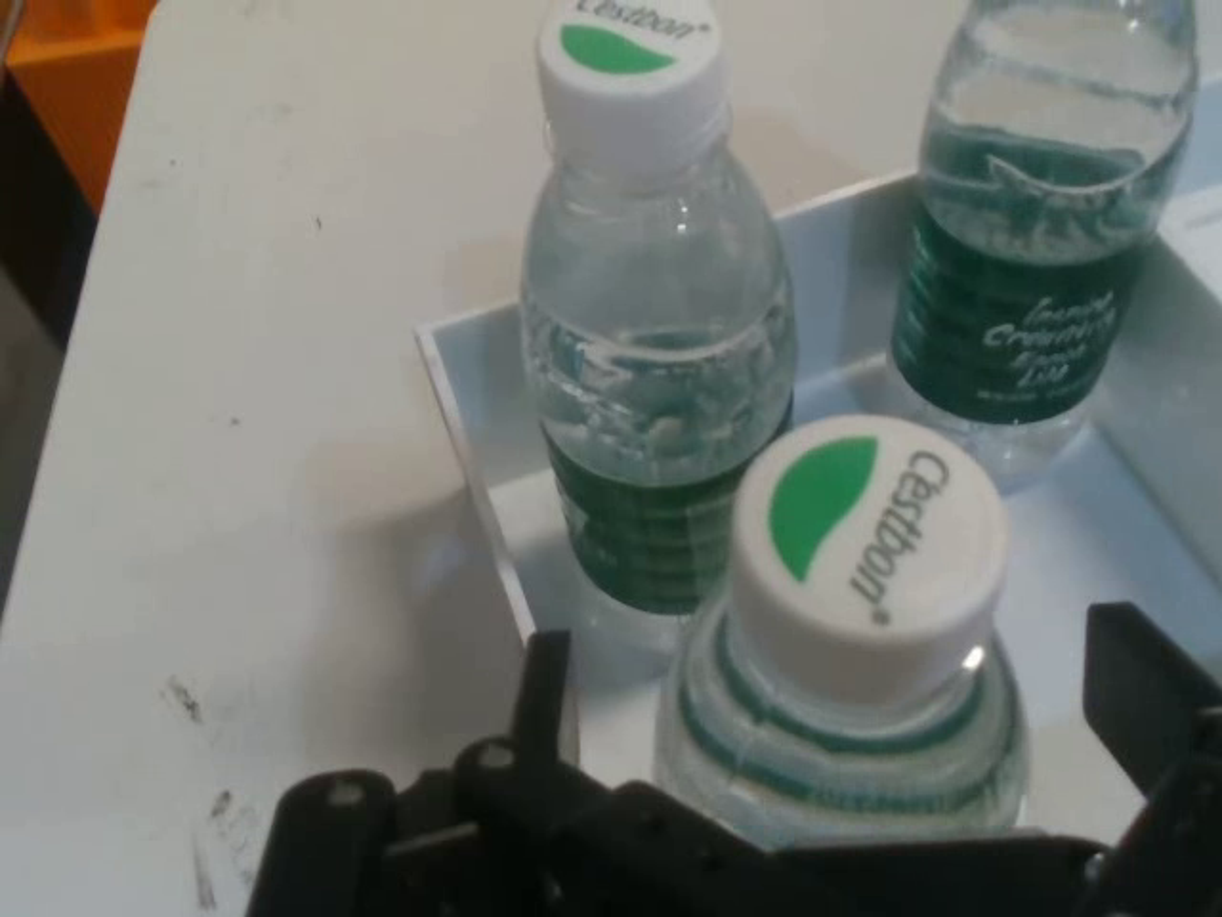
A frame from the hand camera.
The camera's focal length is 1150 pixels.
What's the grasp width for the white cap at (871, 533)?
0.030 metres

